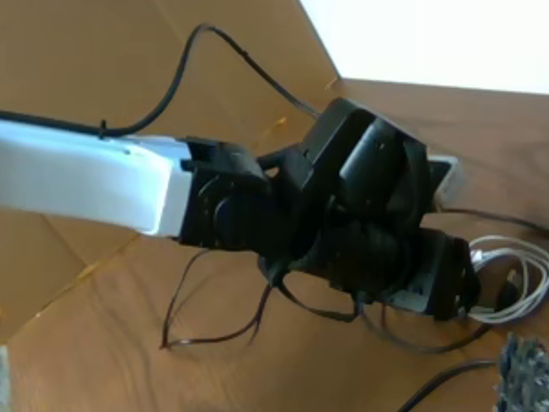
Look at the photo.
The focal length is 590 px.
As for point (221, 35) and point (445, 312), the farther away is point (221, 35).
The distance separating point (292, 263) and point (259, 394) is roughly 240 mm.
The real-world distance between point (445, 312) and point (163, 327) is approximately 423 mm.
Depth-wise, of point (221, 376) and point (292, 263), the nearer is point (292, 263).
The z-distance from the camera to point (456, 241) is 478 mm.
